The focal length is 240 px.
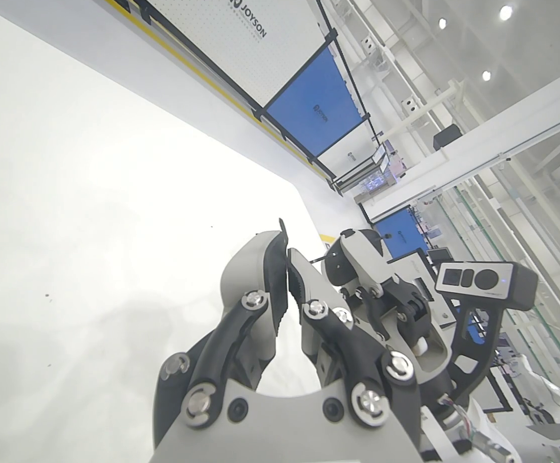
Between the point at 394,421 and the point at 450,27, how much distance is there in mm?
5284

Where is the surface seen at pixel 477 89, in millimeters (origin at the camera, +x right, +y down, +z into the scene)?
(3055, -2205, 3536)

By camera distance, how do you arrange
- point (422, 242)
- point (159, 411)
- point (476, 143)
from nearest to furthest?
1. point (159, 411)
2. point (476, 143)
3. point (422, 242)

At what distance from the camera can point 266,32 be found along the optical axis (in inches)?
76.95

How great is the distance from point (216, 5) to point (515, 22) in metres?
3.42

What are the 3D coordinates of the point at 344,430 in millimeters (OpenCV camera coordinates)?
(16, 50, 53)

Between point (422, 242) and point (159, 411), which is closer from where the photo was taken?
point (159, 411)

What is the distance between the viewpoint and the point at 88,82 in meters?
0.31

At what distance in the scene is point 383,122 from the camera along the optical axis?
159.57 inches

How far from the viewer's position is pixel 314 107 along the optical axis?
255.6 cm

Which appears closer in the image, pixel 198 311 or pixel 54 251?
pixel 54 251

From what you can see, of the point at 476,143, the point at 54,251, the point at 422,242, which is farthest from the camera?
the point at 422,242

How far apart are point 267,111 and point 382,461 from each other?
9.179 ft

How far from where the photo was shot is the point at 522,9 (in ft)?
8.06

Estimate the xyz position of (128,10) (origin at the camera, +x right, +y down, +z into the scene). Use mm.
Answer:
(-1056, -1531, 1675)

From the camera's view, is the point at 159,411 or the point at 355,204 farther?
the point at 355,204

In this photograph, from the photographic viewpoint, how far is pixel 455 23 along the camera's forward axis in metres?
3.37

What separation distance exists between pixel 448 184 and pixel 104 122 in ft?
12.21

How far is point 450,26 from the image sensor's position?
3.46 metres

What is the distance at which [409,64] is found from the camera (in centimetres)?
408.4

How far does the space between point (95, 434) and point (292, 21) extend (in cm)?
255.2

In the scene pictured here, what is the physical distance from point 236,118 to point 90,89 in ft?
6.60

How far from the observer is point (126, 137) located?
1.019 feet
